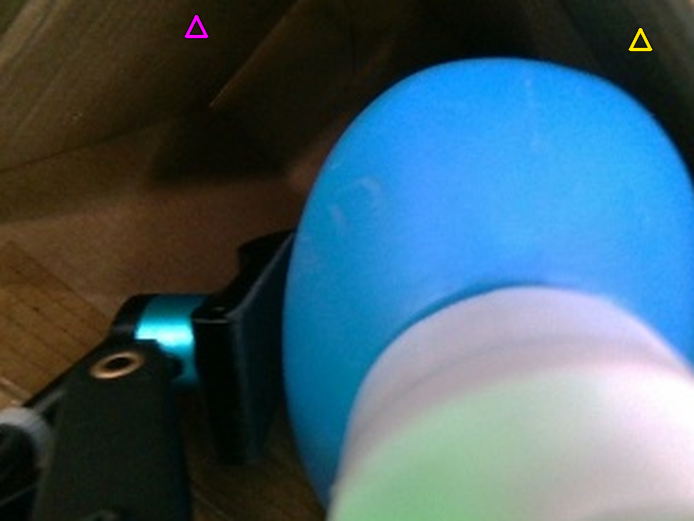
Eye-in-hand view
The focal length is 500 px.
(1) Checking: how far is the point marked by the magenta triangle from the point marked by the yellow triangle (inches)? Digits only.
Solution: 4.0
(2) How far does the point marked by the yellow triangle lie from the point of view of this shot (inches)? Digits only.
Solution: 2.3
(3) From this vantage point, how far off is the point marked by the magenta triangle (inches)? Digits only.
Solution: 4.9
